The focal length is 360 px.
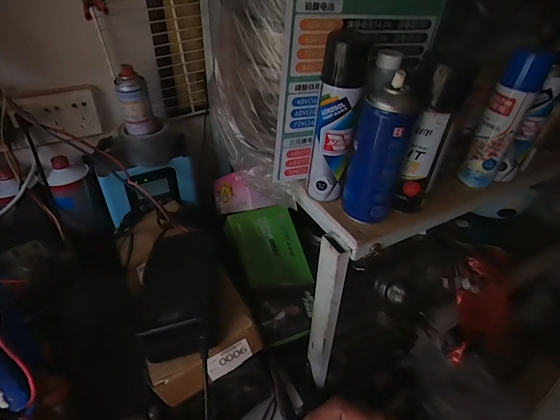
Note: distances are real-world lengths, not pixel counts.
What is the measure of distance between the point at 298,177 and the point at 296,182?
0.017 m

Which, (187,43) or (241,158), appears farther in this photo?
(187,43)

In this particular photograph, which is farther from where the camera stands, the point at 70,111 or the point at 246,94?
the point at 70,111

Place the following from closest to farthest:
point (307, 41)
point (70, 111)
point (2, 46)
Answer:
point (307, 41) < point (2, 46) < point (70, 111)

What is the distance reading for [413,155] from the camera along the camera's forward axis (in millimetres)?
454

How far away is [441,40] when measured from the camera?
495 mm

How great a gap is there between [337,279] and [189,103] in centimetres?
50.5

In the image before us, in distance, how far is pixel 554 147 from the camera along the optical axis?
67.7cm

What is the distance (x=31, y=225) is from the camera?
666 millimetres

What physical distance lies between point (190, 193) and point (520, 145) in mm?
605

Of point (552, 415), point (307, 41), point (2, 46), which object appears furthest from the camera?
point (552, 415)

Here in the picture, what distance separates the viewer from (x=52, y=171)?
2.174 feet

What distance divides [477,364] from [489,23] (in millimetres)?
842

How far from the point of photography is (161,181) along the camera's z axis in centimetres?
73.9

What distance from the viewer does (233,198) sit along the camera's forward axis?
74.4 cm

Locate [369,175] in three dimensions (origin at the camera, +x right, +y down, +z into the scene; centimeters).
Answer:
(11.0, -4.3, 45.1)

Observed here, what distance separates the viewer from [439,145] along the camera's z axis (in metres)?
0.440

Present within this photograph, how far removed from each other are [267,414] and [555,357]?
1427 millimetres

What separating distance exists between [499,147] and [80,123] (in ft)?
2.338

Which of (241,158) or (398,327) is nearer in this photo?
(241,158)

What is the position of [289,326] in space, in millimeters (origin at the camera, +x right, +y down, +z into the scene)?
(16, 197, 615)

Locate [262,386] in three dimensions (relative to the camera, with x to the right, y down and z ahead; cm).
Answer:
(-2.7, 27.7, 57.3)

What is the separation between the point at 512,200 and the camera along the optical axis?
34.60 inches
